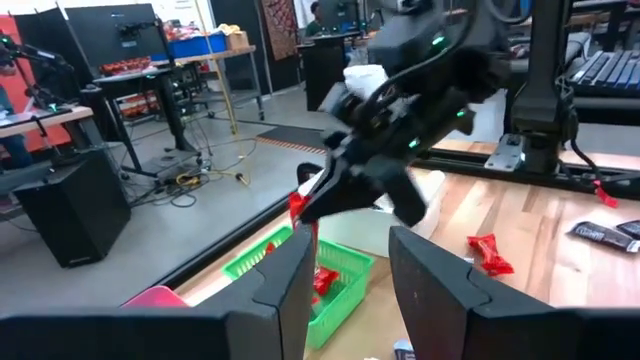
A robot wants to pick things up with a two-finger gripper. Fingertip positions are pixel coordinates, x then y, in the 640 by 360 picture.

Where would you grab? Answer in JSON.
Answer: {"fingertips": [[472, 257], [506, 256]]}

